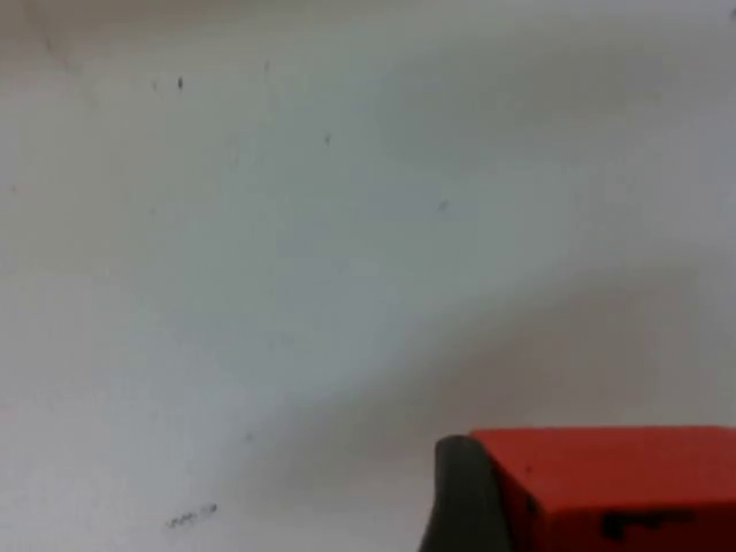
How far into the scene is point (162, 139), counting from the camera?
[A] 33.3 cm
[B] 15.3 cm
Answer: B
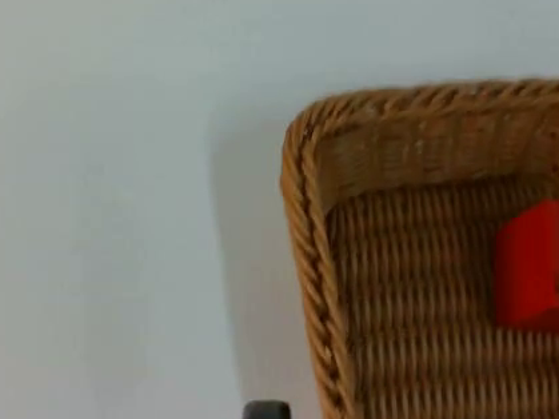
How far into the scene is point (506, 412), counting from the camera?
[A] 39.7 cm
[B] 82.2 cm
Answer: A
